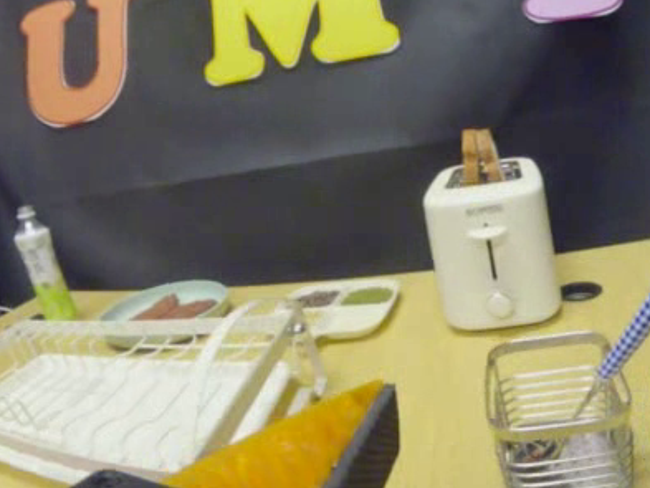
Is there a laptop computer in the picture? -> No, there is no laptop computer in the picture.
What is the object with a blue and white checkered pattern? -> It is the handle of a utensil.
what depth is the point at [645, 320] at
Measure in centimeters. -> Roughly 22.4 centimeters.
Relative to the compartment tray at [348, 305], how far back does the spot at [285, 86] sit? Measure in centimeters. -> Roughly 18.8 centimeters.
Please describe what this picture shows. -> The picture shows a light wooden tabletop holding several kitchen items in front of a dark backdrop decorated with colorful letters, with part of a gripper visible at the bottom.
